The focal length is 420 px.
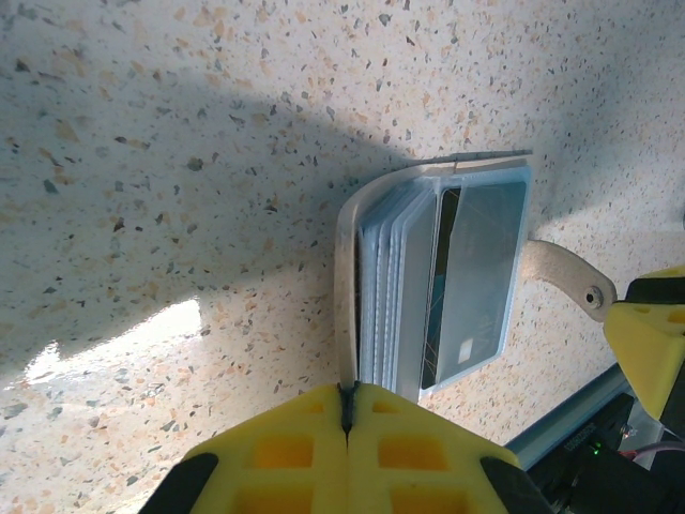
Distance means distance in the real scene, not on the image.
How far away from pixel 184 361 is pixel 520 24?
0.556 feet

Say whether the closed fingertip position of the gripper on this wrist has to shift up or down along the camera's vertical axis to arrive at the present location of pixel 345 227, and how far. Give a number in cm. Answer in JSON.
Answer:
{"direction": "up", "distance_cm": 4.3}

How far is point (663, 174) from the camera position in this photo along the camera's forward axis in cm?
29.5

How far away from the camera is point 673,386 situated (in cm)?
13.6

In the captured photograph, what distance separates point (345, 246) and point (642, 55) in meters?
0.216

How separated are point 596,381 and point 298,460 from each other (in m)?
0.366

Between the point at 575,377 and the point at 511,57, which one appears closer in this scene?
the point at 511,57

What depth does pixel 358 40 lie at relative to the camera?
120mm

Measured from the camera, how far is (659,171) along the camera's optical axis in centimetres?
29.0

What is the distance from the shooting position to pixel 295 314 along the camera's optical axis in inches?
5.34

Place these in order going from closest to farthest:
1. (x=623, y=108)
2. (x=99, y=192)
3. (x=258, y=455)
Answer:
(x=258, y=455) < (x=99, y=192) < (x=623, y=108)

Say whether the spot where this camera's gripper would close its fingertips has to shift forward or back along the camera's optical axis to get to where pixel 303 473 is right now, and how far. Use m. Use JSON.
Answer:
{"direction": "back", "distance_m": 0.036}

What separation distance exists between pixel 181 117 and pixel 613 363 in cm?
39.8

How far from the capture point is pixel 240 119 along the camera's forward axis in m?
0.106

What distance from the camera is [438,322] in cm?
16.9

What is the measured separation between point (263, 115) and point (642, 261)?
338 millimetres

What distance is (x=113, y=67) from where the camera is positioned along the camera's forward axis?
0.286 feet

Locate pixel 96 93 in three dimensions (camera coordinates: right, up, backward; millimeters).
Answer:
(-52, 34, -87)

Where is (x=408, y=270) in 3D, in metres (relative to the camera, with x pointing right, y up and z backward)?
(0.023, -0.005, -0.147)

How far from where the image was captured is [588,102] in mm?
205

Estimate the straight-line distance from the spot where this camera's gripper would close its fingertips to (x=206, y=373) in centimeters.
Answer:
5.1

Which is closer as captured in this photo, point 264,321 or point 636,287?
point 264,321

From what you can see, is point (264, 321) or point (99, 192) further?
point (264, 321)

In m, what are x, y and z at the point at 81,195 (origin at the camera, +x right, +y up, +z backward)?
(-0.057, 0.013, -0.091)

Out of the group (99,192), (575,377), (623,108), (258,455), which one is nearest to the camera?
(258,455)

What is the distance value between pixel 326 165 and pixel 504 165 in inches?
3.55

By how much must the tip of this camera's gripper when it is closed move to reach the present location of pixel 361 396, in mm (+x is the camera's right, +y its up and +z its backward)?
(2, 7, 11)
